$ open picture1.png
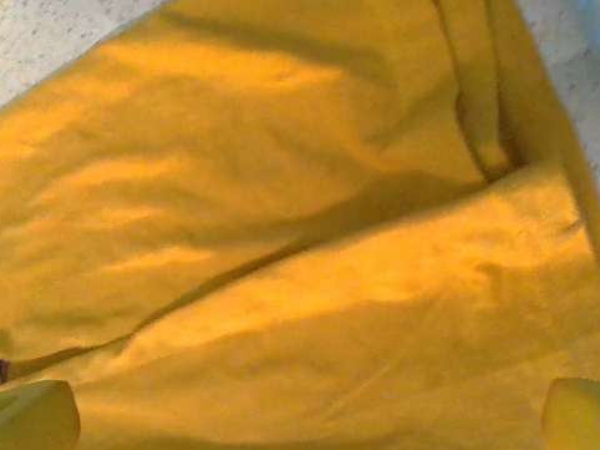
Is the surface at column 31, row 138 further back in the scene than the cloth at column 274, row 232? yes
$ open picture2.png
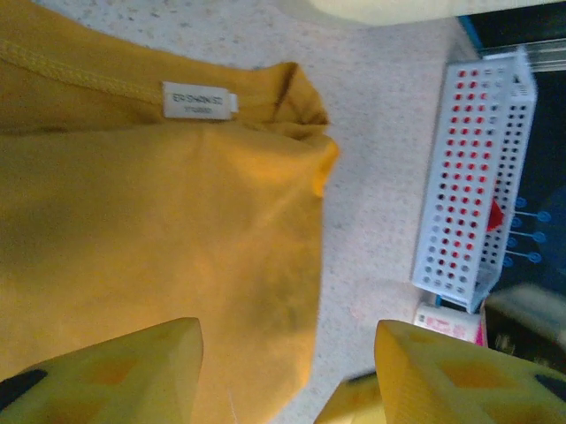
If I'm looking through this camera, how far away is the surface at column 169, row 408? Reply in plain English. Seen from the camera, the surface at column 169, row 408 lies at a depth of 7.0 centimetres.
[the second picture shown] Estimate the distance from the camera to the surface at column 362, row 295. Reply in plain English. Along the camera's viewing axis, the surface at column 362, row 295 is 38.2 centimetres out.
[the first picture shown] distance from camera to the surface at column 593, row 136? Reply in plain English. Judging by eye, the surface at column 593, row 136 is 17.2 centimetres from the camera.
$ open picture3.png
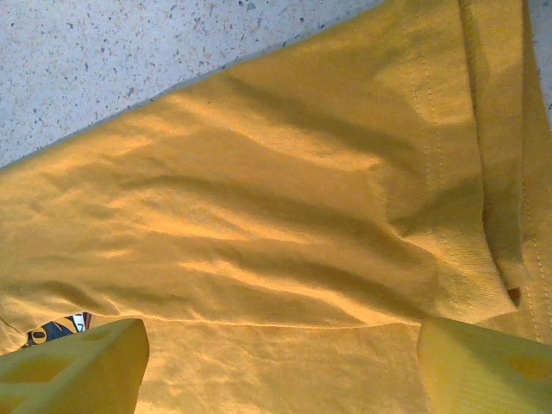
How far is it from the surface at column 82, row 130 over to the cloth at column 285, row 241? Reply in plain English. Measured in 3D, the distance from the surface at column 82, row 130 to the cloth at column 285, row 241 is 18.2 centimetres.
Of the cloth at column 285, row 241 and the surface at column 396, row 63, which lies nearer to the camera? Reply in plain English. Comparing how far the cloth at column 285, row 241 and the surface at column 396, row 63 are from the camera, the nearer is the surface at column 396, row 63.
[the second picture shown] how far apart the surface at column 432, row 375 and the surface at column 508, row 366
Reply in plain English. The segment joining the surface at column 432, row 375 and the surface at column 508, row 366 has a length of 1.6 centimetres.
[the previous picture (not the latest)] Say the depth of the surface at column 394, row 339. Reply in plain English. The surface at column 394, row 339 sits 7.7 centimetres from the camera.
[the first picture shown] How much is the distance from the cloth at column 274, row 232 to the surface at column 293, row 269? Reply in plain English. The estimated distance from the surface at column 293, row 269 to the cloth at column 274, row 232 is 2.4 centimetres.
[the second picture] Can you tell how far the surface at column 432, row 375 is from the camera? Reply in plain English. The surface at column 432, row 375 appears at a camera distance of 6.2 centimetres.
